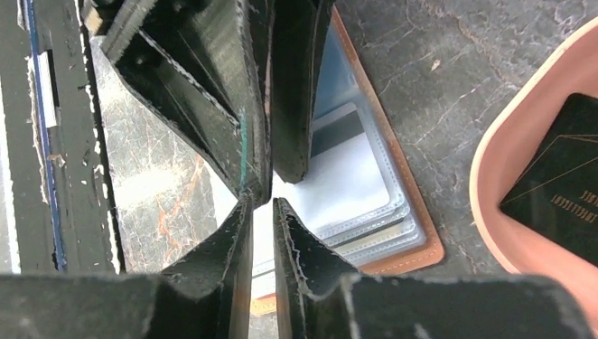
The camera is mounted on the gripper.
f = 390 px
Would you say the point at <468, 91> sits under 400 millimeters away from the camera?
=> yes
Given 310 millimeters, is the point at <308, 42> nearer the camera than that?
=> yes
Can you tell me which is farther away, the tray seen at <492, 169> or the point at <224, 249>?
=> tray seen at <492, 169>
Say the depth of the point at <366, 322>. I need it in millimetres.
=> 34
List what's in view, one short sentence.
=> There are black gripper parts, a clear plastic item on a pinkish-brown base, a pink container with a dark item in it, and a worn black strip on a mottled grey surface.
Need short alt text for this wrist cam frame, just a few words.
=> Black gripper over a cluttered grey surface
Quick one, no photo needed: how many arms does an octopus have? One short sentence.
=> An octopus has eight arms.
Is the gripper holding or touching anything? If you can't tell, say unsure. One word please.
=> Unsure
